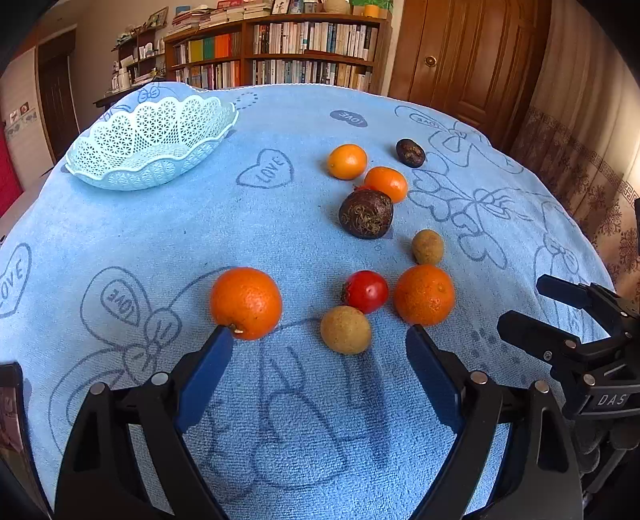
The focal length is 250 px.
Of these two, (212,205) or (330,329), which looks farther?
(212,205)

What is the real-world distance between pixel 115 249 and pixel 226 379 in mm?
152

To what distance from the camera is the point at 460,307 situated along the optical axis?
0.515ft

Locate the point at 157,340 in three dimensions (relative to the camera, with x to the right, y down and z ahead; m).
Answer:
(-0.095, 0.046, 0.119)

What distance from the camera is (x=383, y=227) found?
0.589 ft

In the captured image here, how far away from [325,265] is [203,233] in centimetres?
9.8

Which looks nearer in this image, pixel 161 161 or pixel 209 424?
pixel 209 424

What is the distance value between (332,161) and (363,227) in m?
0.093

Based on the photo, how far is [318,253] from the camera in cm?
17.8

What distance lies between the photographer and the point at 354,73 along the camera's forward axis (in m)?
1.017

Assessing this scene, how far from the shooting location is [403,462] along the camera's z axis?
88 mm

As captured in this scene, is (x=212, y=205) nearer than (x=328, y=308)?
No

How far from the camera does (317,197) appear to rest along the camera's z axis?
0.221 m

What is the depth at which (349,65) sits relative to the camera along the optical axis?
0.995m

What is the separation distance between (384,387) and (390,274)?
0.082 meters

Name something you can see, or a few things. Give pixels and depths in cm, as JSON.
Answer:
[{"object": "mint lattice basket", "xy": [140, 176], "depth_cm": 16.0}, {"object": "small dark fruit", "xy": [410, 152], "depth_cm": 27.4}, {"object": "red tomato", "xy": [366, 291], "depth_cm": 13.6}, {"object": "dark brown fruit", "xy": [366, 214], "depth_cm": 17.5}, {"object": "tan round fruit", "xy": [346, 330], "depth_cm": 11.7}]

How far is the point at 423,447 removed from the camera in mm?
93

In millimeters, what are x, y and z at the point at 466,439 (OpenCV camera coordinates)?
(38, 45, 42)
